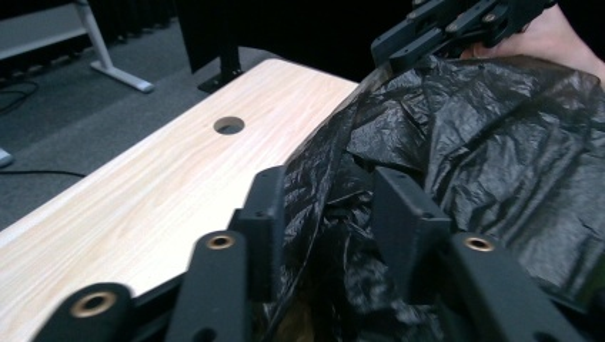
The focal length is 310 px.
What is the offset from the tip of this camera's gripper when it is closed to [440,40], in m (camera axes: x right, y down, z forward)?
(0.094, -0.106, 0.119)

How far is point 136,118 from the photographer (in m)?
1.59

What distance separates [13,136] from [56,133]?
18.1cm

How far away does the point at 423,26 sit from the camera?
25.5cm

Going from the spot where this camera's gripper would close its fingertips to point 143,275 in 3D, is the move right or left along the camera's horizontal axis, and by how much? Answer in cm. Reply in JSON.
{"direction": "left", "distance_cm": 17.4}

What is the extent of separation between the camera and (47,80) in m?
1.82

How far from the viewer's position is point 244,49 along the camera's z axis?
2057 mm

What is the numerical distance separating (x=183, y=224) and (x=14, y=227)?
7.38 inches

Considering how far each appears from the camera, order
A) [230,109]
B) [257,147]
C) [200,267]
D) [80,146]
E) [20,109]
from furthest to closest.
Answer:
1. [20,109]
2. [80,146]
3. [230,109]
4. [257,147]
5. [200,267]

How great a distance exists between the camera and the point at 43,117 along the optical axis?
1564mm

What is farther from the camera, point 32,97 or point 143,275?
point 32,97

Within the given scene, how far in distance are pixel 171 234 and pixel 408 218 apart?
0.33 metres

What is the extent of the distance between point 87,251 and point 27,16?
1.85 m

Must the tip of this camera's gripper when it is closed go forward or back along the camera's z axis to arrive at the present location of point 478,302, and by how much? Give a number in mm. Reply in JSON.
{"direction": "back", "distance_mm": 58}

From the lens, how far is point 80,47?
2040 mm

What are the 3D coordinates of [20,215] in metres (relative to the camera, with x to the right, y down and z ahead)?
(-1.043, 0.165, 1.138)

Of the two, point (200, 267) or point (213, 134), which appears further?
point (213, 134)

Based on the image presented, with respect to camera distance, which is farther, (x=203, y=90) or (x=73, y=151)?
(x=203, y=90)

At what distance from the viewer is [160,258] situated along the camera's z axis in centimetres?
33.4

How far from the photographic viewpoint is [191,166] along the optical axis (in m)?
0.43

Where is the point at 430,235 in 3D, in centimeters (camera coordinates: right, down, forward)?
(3.1, 1.6, 7.5)

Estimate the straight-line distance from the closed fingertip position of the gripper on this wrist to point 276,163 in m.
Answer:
0.34

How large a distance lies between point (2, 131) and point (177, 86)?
2.776 ft

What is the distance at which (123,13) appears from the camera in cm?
216.7

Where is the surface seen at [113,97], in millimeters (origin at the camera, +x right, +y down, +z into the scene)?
(-1058, -413, 1722)

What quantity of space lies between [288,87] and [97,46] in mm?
1760

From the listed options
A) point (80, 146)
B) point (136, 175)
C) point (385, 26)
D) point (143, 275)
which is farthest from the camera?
point (80, 146)
